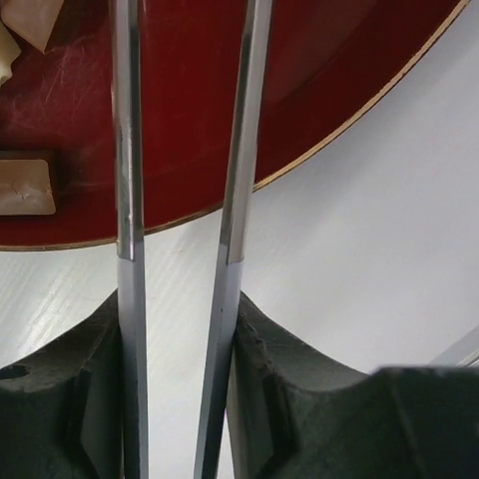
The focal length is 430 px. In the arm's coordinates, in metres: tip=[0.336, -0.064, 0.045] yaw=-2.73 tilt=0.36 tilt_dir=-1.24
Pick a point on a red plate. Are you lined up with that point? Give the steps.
Red plate: at (347, 44)
Spot straight below the gripper: (176, 235)
Gap right in the picture: about 0.056 m
Gap up in the picture: about 0.075 m
Picture right, in the arm's axes = (cos(yaw), sin(yaw)) = (cos(-2.73), sin(-2.73)) = (-0.916, -0.400)
Picture up, in the arm's axes = (-sin(yaw), cos(yaw)) = (0.400, -0.916)
Move = gap right * picture right + gap up * picture up = 0.056 * (-0.916, -0.400) + 0.075 * (0.400, -0.916) = (-0.021, -0.091) m
New position = tip + move = (0.336, -0.064) + (-0.021, -0.091) = (0.315, -0.155) m
Distance to move = sqrt((-0.021)^2 + (-0.091)^2) = 0.093 m
Lined up (within 0.02 m)? 0.093 >= 0.02, so no
